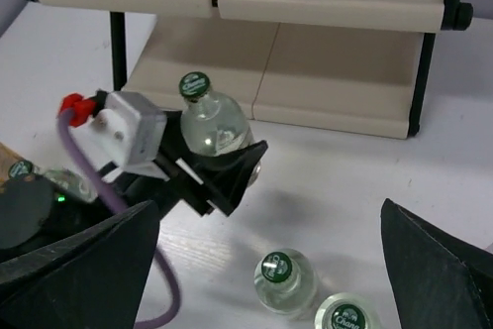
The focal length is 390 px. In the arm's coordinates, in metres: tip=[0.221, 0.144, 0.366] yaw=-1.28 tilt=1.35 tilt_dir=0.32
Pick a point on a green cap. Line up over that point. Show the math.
Green cap: pixel (346, 321)
Going straight down, the gripper lands at: (322, 315)
Error right in the picture: about 0.029 m
Error up in the picture: about -0.021 m
Picture right, in the arm's axes = (cos(yaw), sin(yaw)) = (cos(-1.28), sin(-1.28)) = (0.287, -0.958)
Picture up, in the arm's axes = (-sin(yaw), cos(yaw)) = (0.958, 0.287)
Move = error right * picture right + error up * picture up = 0.029 * (0.287, -0.958) + (-0.021) * (0.958, 0.287) = (-0.012, -0.034) m
New position = tip + move = (0.221, 0.144) + (-0.012, -0.034) = (0.209, 0.110) m
Length of the move = sqrt((-0.012)^2 + (-0.034)^2) = 0.036 m
Lined up before moving (within 0.02 m)? 0.036 >= 0.02, so no
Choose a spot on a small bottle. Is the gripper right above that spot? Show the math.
Small bottle: pixel (285, 278)
Going straight down, the gripper lands at: (322, 315)
Error right in the picture: about -0.020 m
Error up in the picture: about 0.012 m
Picture right, in the arm's axes = (cos(yaw), sin(yaw)) = (cos(-1.28), sin(-1.28)) = (0.287, -0.958)
Picture up, in the arm's axes = (-sin(yaw), cos(yaw)) = (0.958, 0.287)
Move = error right * picture right + error up * picture up = -0.020 * (0.287, -0.958) + 0.012 * (0.958, 0.287) = (0.006, 0.023) m
New position = tip + move = (0.221, 0.144) + (0.006, 0.023) = (0.227, 0.167) m
Length of the move = sqrt(0.006^2 + 0.023^2) = 0.024 m
Lined up (within 0.02 m)? 0.024 >= 0.02, so no
